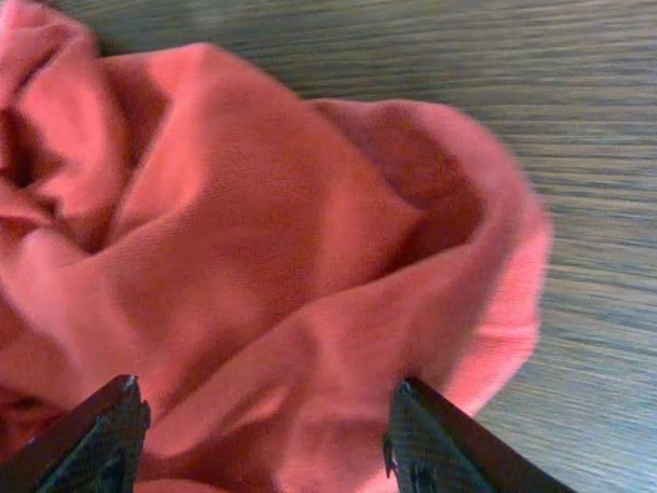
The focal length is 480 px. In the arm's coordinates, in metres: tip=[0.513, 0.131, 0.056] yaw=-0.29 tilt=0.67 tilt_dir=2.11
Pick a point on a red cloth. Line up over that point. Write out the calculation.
Red cloth: pixel (256, 247)
Where the gripper would land: (311, 374)
Gap right in the image ≈ -0.017 m
Gap up in the image ≈ 0.029 m
Image right, in the arm's axes = (cos(yaw), sin(yaw)) = (cos(-0.29), sin(-0.29)) = (0.958, -0.286)
Image up, in the arm's axes = (-sin(yaw), cos(yaw)) = (0.286, 0.958)
Move = gap right · image right + gap up · image up = -0.017 · (0.958, -0.286) + 0.029 · (0.286, 0.958) = (-0.008, 0.033) m
New position = tip + move = (0.513, 0.131) + (-0.008, 0.033) = (0.505, 0.164) m
Length of the move = √((-0.008)² + 0.033²) = 0.034 m
Already lined up (within 0.02 m)? 0.034 ≥ 0.02, so no
